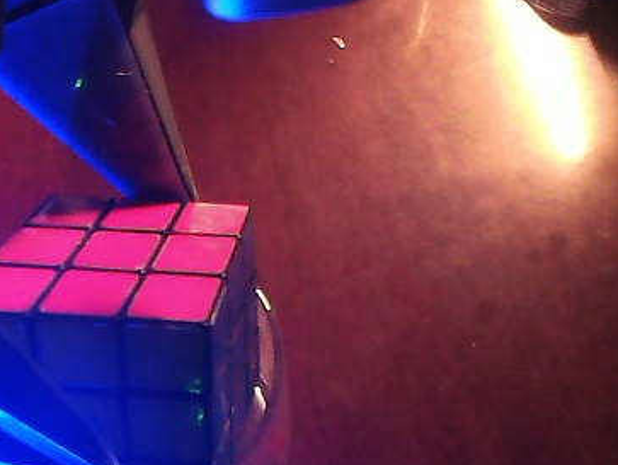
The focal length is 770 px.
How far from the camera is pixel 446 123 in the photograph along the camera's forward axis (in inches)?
14.20

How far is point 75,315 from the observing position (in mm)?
168

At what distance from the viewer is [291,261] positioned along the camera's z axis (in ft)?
1.090

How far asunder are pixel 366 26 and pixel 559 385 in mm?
196

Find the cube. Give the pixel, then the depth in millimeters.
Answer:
[133,317], 167 millimeters

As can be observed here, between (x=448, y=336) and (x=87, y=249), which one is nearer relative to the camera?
(x=87, y=249)

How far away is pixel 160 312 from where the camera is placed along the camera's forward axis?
0.553ft

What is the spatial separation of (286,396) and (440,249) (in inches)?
3.60

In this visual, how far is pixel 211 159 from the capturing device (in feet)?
1.166

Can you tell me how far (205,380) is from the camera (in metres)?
0.172

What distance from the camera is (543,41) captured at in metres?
0.380

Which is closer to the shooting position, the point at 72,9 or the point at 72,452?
the point at 72,452

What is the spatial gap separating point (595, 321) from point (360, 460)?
0.366 feet

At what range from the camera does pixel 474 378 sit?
1.011 ft

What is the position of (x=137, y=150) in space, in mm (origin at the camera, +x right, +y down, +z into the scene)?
(-45, -22, 204)

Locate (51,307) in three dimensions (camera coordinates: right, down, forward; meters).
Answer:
(-0.056, 0.016, 0.171)

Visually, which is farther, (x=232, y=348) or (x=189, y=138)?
(x=189, y=138)

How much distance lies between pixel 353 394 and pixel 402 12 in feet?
0.646
